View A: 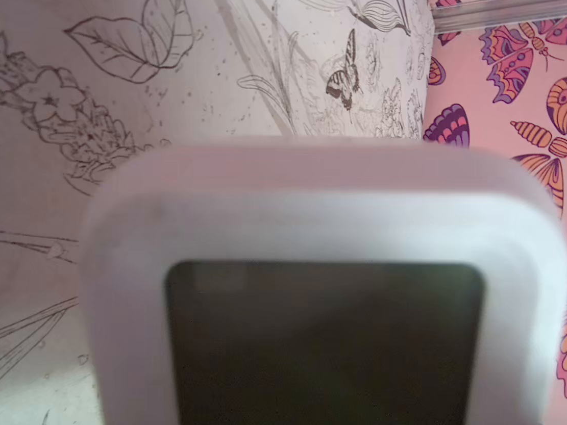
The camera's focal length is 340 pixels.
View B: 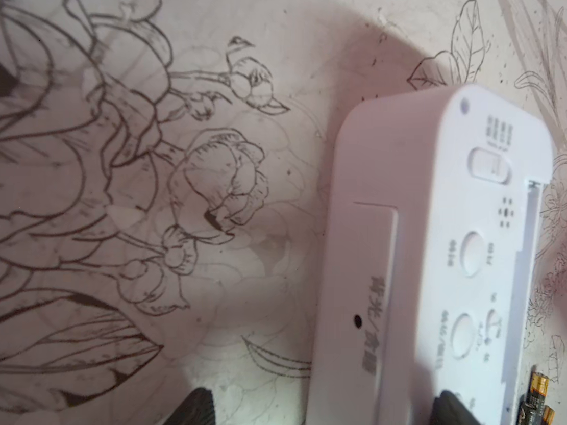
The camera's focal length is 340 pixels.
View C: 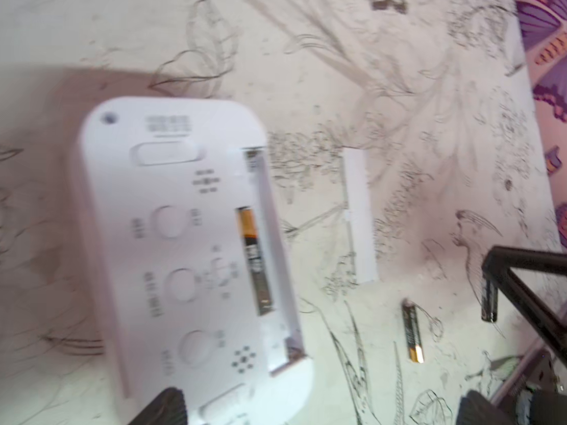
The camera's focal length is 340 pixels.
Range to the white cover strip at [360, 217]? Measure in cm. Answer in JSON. {"value_cm": 25.3}
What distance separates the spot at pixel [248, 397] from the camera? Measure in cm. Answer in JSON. {"value_cm": 14.1}
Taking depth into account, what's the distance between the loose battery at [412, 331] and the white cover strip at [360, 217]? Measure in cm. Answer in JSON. {"value_cm": 10.2}
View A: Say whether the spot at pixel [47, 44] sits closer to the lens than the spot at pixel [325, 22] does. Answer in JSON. {"value": true}
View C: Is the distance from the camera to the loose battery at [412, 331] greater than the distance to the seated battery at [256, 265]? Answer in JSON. {"value": true}
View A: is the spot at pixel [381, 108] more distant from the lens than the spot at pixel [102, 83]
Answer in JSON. {"value": true}
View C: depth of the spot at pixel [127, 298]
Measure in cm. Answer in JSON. {"value_cm": 12.2}
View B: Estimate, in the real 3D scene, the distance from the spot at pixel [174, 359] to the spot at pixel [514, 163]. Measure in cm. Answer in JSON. {"value_cm": 11.9}
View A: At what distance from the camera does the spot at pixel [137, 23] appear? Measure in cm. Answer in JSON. {"value_cm": 16.7}
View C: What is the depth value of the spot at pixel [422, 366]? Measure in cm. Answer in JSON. {"value_cm": 27.6}
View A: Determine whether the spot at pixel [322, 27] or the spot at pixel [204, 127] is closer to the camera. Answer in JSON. {"value": "spot at pixel [204, 127]"}
